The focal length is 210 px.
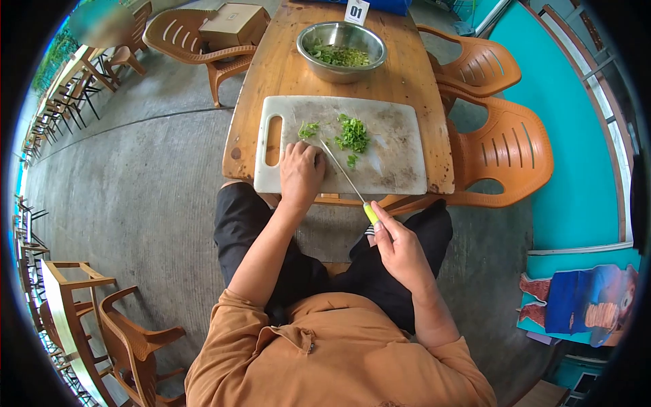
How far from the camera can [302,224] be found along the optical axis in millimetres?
1007

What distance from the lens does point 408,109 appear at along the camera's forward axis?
0.493 m

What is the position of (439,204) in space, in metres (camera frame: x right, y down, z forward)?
(0.289, 0.005, 0.498)

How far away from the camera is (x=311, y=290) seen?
1.443ft

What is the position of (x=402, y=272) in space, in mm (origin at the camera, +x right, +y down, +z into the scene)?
(112, 108, 298)

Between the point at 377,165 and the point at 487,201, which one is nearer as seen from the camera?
the point at 377,165

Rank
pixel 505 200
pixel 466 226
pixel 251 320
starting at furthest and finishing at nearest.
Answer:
1. pixel 466 226
2. pixel 505 200
3. pixel 251 320

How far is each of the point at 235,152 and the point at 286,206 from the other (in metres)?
0.197

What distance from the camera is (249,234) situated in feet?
1.416

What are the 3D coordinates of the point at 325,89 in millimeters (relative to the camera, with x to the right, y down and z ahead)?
(-12, -297, 491)

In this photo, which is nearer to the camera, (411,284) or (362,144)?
(411,284)

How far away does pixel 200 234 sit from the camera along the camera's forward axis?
933mm

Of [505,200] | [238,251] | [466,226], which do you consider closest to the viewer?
[238,251]

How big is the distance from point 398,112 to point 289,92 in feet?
0.940

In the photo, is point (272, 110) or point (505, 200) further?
point (505, 200)

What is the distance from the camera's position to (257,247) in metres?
0.362

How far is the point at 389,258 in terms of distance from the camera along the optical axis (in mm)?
309

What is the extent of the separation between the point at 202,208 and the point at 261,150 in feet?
2.463

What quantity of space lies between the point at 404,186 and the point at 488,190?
113.5 centimetres

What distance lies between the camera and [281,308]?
37.0cm

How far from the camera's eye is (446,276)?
1033mm

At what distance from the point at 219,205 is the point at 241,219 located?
0.253ft

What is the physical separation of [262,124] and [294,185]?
7.35 inches
